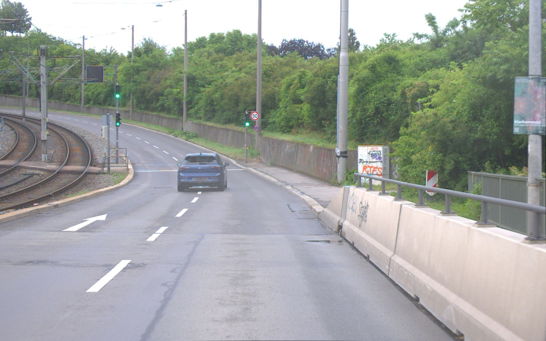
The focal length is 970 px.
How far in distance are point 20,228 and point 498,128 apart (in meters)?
11.9

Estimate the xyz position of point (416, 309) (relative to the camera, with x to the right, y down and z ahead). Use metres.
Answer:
(1.45, 1.42, 9.72)

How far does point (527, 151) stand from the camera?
2490 cm

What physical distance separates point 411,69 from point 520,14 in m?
18.5

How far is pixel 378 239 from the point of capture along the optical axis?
14093 mm

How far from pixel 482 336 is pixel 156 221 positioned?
13.8 meters

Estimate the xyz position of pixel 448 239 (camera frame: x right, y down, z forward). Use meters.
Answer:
(1.69, 0.68, 9.29)

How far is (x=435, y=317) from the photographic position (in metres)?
9.21

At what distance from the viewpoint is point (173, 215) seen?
22.6 m

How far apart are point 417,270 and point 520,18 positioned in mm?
12356

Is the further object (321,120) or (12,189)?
(321,120)

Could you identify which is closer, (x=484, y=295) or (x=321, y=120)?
(x=484, y=295)

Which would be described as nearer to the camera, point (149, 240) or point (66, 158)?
point (149, 240)

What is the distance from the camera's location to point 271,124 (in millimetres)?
70727

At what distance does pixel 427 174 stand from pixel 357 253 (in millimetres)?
11551

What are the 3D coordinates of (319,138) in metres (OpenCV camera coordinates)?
(2.40, -1.42, 48.38)

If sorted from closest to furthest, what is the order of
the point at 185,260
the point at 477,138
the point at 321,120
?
the point at 185,260 → the point at 477,138 → the point at 321,120

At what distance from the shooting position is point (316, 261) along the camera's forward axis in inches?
546

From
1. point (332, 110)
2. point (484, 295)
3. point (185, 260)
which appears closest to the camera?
point (484, 295)

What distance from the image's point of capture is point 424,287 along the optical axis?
392 inches

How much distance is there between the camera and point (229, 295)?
10.5m

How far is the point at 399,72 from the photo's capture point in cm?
3975

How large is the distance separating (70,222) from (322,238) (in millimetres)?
5927
